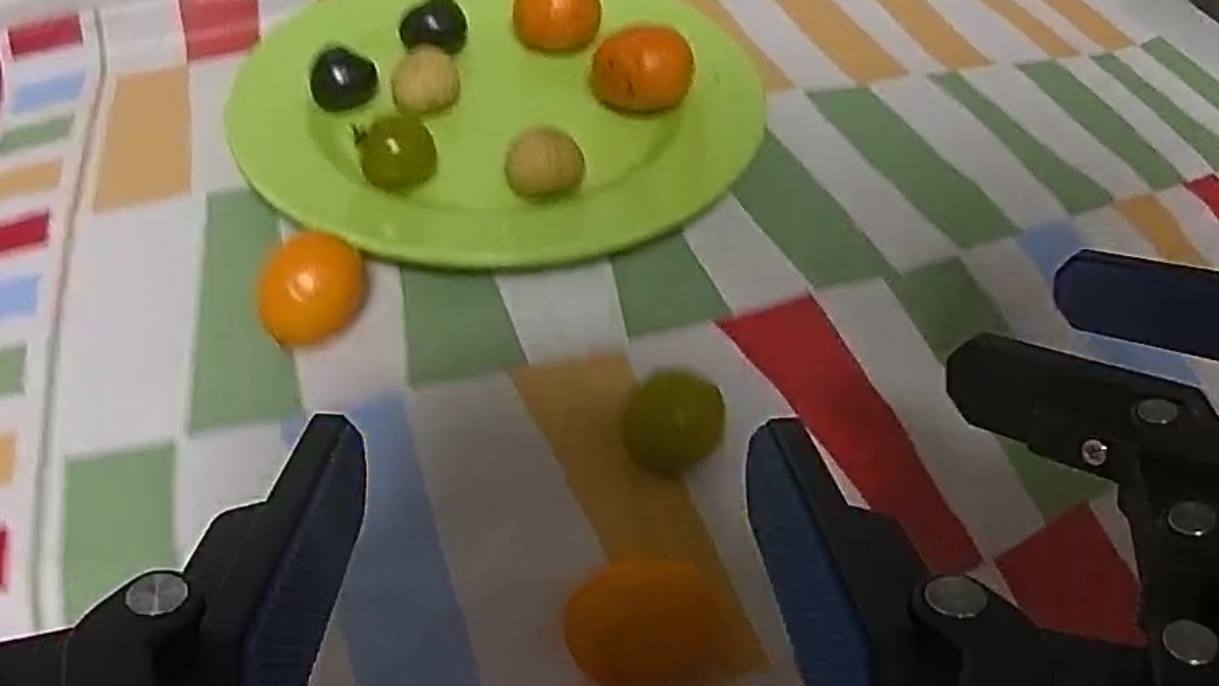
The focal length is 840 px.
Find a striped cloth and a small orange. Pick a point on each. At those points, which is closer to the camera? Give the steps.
Striped cloth: at (909, 167), depth ≈ 33.4 cm
Small orange: at (309, 286), depth ≈ 24.3 cm
Comparison: 24.3 < 33.4
Answer: small orange
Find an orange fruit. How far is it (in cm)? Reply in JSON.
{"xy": [635, 619], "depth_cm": 16.8}
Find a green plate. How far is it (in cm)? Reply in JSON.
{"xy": [709, 167], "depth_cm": 30.3}
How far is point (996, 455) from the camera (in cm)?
22.7
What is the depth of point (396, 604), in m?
0.19
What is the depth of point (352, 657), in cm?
18.0
